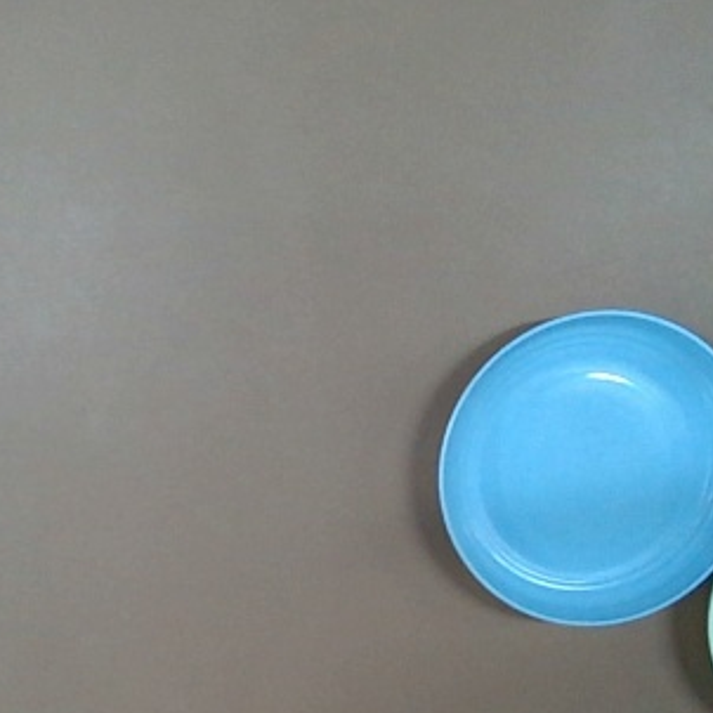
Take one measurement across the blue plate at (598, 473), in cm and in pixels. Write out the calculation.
Real size ≈ 19.7 cm
Edge pixels: (599, 312), (599, 624)
Size in pixels = 624 - 312 = 312 px
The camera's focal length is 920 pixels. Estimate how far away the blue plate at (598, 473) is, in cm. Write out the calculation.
Depth = focal length × real size / size in pixels = 920 × 19.7 / 312 = 58.1 cm
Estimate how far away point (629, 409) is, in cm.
57.3
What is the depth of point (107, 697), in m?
0.627
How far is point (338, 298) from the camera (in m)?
0.570
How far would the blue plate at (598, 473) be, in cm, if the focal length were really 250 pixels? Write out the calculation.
Depth = focal length × real size / size in pixels = 250 × 19.7 / 312 = 15.8 cm
